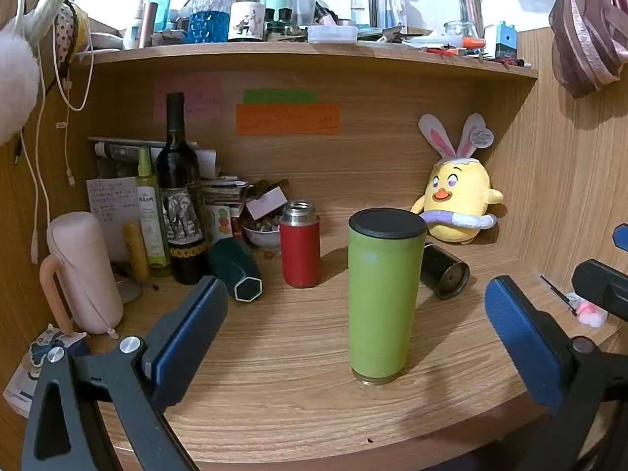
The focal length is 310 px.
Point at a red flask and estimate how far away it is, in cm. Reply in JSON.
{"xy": [300, 245], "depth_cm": 44.5}
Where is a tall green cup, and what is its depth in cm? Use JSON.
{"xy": [381, 299], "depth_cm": 24.9}
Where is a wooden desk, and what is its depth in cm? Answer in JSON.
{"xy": [281, 410], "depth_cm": 24.2}
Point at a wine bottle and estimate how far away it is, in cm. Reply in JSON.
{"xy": [180, 197], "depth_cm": 40.0}
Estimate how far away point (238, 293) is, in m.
0.397
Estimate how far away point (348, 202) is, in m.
0.694
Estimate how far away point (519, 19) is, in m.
0.553
